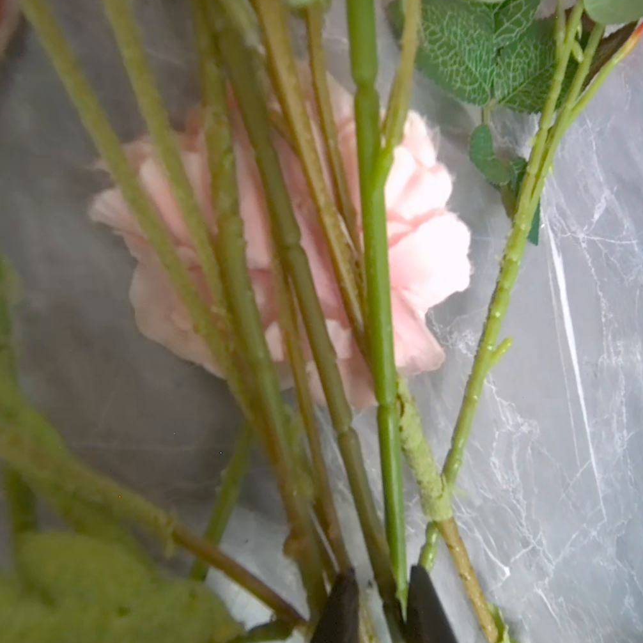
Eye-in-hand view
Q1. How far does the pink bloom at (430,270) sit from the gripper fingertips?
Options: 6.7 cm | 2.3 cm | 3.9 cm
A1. 6.7 cm

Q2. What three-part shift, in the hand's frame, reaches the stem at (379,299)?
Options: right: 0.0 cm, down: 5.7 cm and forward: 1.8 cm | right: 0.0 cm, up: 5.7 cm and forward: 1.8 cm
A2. right: 0.0 cm, up: 5.7 cm and forward: 1.8 cm

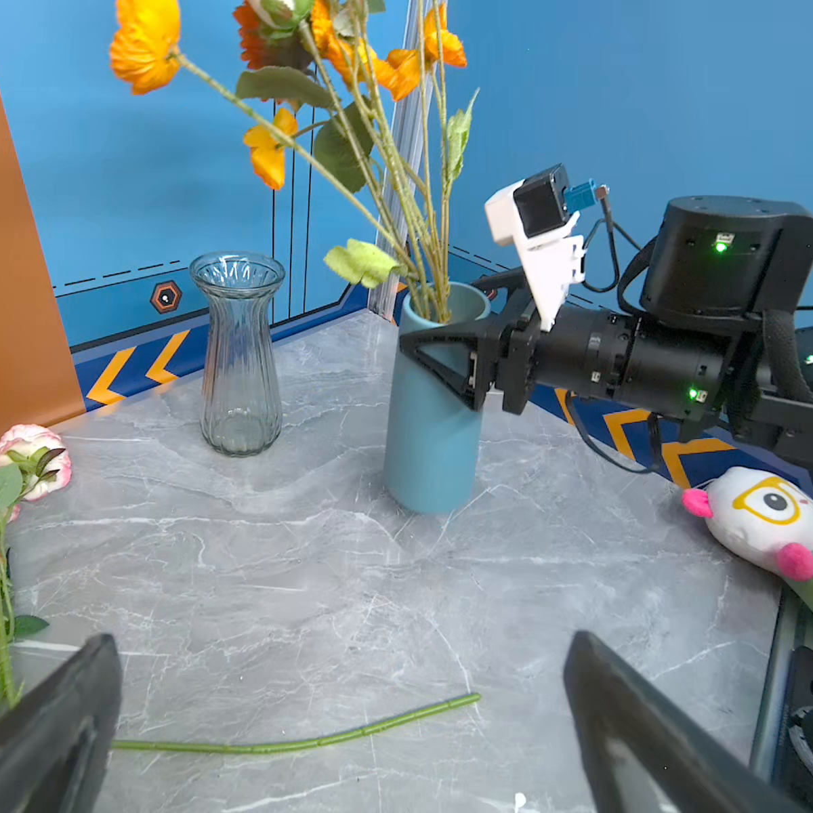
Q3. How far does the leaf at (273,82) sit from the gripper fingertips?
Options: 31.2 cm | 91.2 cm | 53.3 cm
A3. 31.2 cm

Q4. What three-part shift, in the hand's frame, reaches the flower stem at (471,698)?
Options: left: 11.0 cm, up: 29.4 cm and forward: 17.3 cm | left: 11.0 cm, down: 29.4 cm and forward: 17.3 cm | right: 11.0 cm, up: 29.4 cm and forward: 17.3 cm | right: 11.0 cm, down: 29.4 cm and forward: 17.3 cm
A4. right: 11.0 cm, down: 29.4 cm and forward: 17.3 cm

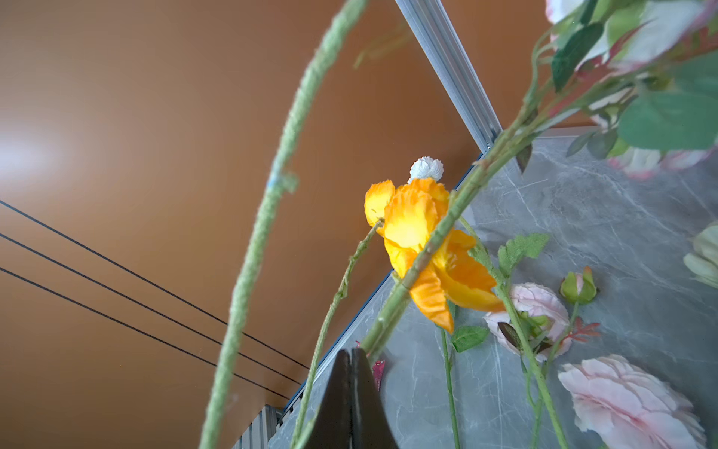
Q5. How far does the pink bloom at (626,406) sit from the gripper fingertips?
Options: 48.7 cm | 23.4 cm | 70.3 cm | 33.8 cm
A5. 23.4 cm

